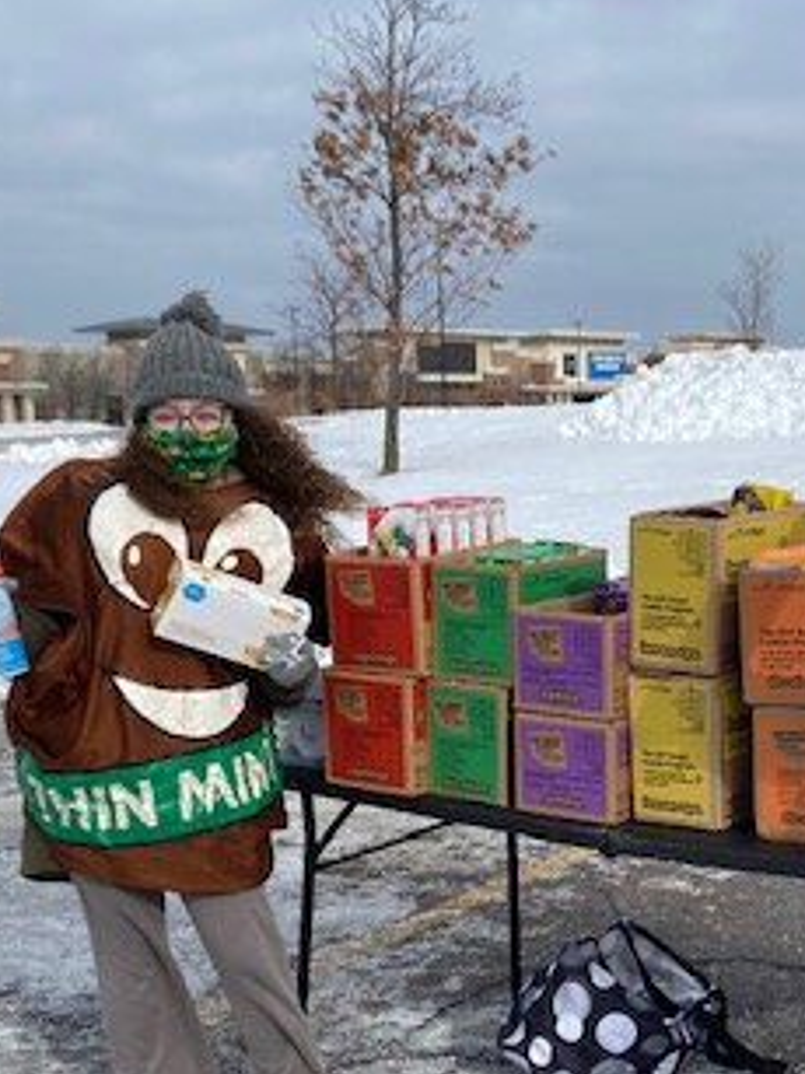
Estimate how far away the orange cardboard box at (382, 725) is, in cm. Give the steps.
Edge pixels: (376, 673), (376, 793)
Physical span ≈ 31.5 cm
Apparent span = 793 - 673 = 120 px
Focal length ≈ 1630 px
Distance from the camera = focal length · physical span / apparent span = 1630 · 31.5 / 120 = 427.9 cm
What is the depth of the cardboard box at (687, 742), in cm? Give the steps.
Edge pixels: (687, 675), (687, 829)
Physical span ≈ 36.7 cm
Apparent span = 829 - 675 = 154 px
Distance from the camera = focal length · physical span / apparent span = 1630 · 36.7 / 154 = 388.4 cm
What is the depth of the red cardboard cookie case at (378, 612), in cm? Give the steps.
Edge pixels: (376, 554), (376, 673)
Physical span ≈ 30.8 cm
Apparent span = 673 - 554 = 119 px
Distance from the camera = focal length · physical span / apparent span = 1630 · 30.8 / 119 = 421.9 cm
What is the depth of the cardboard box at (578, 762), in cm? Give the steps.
Edge pixels: (513, 771), (631, 771)
Physical span ≈ 28.9 cm
Apparent span = 631 - 513 = 118 px
Distance from the camera = focal length · physical span / apparent span = 1630 · 28.9 / 118 = 399.2 cm
